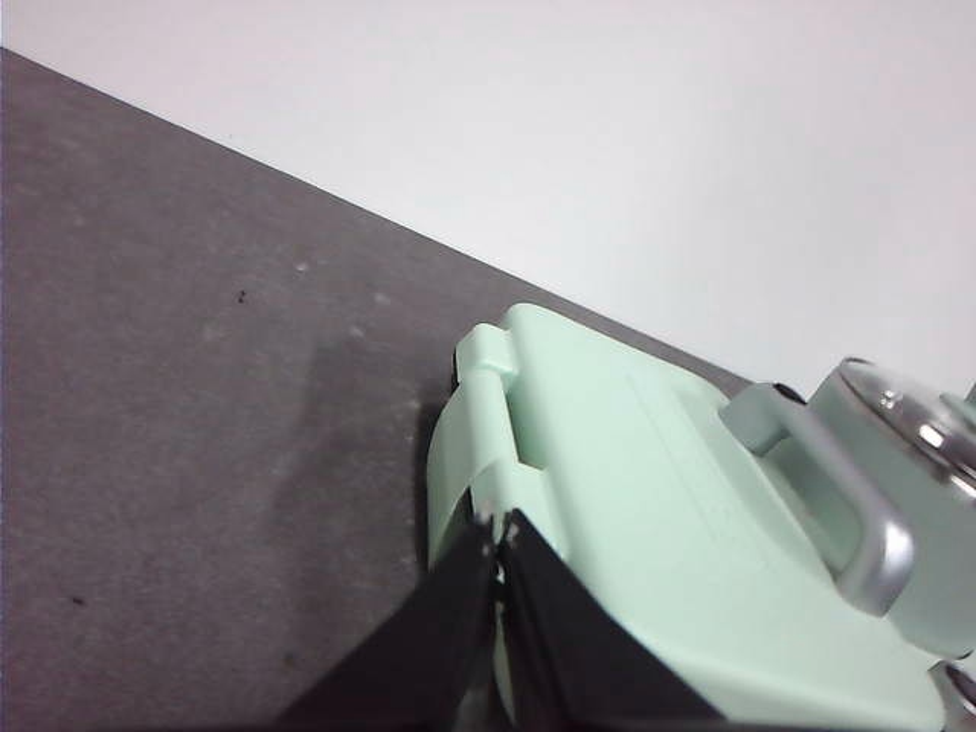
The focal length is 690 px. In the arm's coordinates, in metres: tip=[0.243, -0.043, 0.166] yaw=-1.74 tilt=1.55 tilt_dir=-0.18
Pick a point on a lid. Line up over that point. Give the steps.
Lid: pixel (934, 420)
Where the gripper would land: below the picture
Error right in the picture ≈ 0.251 m
Error up in the picture ≈ 0.239 m
Picture right, in the arm's axes = (cos(yaw), sin(yaw)) = (cos(-1.74), sin(-1.74)) = (-0.168, -0.986)
Picture up, in the arm's axes = (-sin(yaw), cos(yaw)) = (0.986, -0.168)
Move = error right × picture right + error up × picture up = 0.251 × (-0.168, -0.986) + 0.239 × (0.986, -0.168) = (0.193, -0.288) m
New position = tip + move = (0.243, -0.043) + (0.193, -0.288) = (0.436, -0.331) m
Distance to move = √(0.193² + (-0.288)²) = 0.347 m
Already lined up (within 0.02 m)? 0.347 ≥ 0.02, so no
